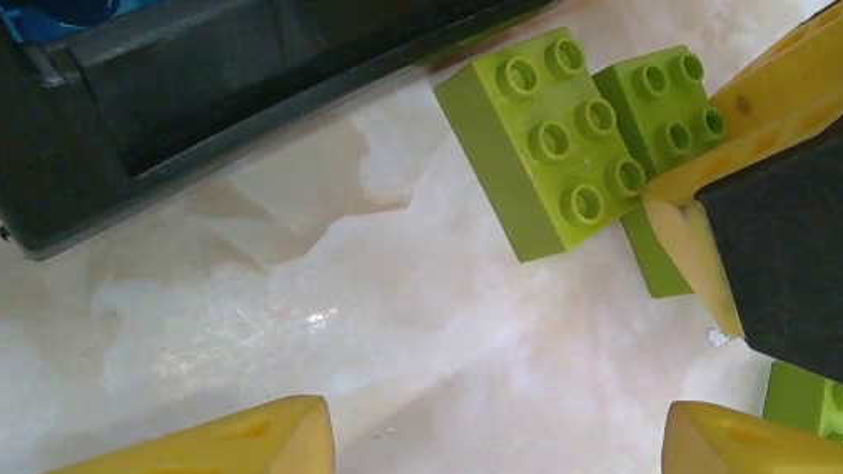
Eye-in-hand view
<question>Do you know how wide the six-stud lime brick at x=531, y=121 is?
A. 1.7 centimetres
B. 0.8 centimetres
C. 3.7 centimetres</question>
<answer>C</answer>
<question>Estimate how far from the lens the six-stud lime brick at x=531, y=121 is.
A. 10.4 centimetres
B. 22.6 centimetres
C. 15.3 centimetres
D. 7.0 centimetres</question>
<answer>C</answer>
